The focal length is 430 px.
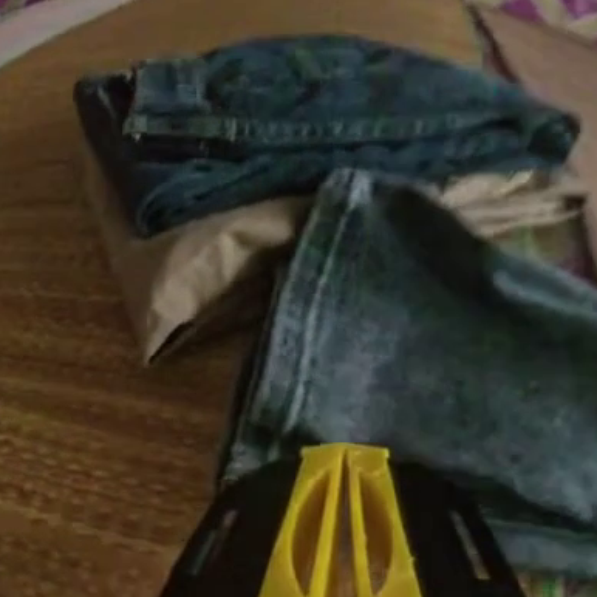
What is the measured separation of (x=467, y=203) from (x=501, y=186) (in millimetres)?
47

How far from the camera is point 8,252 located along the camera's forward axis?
0.363m

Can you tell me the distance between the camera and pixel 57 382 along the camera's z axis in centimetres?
26.6

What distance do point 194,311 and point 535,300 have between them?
0.726 feet

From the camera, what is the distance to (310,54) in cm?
45.5

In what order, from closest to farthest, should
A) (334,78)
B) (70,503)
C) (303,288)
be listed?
(70,503), (303,288), (334,78)

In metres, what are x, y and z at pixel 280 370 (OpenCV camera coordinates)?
(-0.010, 0.040, 0.247)

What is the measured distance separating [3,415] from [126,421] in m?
0.092

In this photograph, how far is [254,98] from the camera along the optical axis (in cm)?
33.5

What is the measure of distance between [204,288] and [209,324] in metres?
0.026

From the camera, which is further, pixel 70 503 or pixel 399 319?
pixel 399 319

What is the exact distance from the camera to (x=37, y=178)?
1.467 feet

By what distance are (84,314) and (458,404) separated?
0.265m

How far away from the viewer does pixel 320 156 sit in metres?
0.323

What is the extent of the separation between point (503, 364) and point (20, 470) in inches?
12.28

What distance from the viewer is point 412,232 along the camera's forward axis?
0.948 feet

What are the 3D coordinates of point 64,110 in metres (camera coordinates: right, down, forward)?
(-0.330, -0.287, 0.576)

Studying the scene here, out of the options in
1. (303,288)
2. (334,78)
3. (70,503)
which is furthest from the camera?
(334,78)

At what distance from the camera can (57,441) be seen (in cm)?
23.6

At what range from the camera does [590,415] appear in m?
0.247

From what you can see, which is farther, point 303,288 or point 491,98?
point 491,98

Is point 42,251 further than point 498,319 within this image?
Yes

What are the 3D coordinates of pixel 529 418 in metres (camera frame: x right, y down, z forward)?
(0.145, 0.068, 0.242)
